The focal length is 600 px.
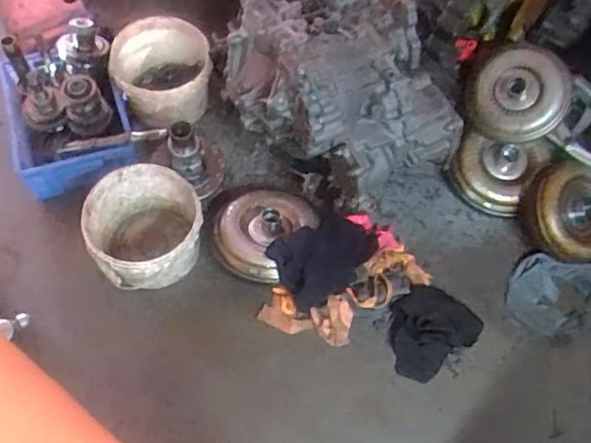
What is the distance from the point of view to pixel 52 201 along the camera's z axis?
1313mm

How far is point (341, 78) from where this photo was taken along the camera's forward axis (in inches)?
44.40

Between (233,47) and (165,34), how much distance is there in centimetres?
26.6

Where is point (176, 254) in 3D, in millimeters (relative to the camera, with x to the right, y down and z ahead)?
(-241, 68, 1207)

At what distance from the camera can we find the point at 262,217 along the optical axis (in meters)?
1.282

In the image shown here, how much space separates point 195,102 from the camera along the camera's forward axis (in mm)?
1389

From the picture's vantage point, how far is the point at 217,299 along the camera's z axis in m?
1.281

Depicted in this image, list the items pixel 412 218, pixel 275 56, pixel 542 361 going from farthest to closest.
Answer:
1. pixel 412 218
2. pixel 542 361
3. pixel 275 56

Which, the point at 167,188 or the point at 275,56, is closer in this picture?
the point at 275,56

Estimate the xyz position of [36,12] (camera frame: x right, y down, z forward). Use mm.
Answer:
(-631, -508, 1445)

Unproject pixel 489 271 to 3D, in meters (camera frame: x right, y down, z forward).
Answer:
(0.429, 0.111, 1.320)

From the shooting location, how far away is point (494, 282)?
4.309 feet

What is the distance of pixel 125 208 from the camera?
1.343 m

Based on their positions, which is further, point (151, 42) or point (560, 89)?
point (151, 42)

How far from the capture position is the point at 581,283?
1.304 m

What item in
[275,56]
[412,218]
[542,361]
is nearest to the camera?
[275,56]

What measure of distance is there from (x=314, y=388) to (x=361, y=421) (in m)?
0.114

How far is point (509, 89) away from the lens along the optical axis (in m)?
1.306

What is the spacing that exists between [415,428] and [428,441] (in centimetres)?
3.4

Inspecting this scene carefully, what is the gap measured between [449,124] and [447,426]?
0.594m

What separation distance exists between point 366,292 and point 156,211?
19.97 inches

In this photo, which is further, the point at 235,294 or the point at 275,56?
the point at 235,294

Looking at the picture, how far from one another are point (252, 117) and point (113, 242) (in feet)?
1.354
